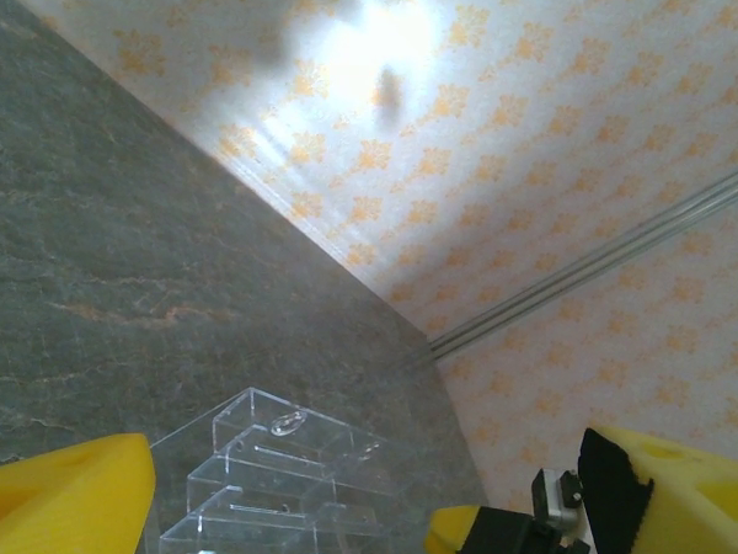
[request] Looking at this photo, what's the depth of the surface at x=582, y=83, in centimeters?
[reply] Depth: 66.9 centimeters.
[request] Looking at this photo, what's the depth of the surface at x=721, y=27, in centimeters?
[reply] Depth: 65.4 centimeters.
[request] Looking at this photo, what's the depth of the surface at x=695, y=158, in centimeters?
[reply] Depth: 81.9 centimeters.
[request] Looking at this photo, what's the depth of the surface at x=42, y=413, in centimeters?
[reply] Depth: 26.4 centimeters.
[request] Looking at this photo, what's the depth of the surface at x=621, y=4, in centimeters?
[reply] Depth: 59.9 centimeters.
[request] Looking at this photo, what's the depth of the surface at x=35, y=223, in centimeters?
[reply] Depth: 32.5 centimeters.
